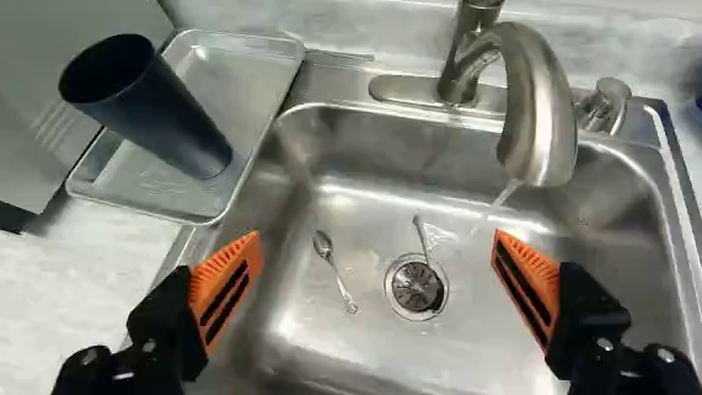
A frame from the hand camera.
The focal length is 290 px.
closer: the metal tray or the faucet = the faucet
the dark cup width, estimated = 83 mm
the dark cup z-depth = 276 mm
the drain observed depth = 526 mm
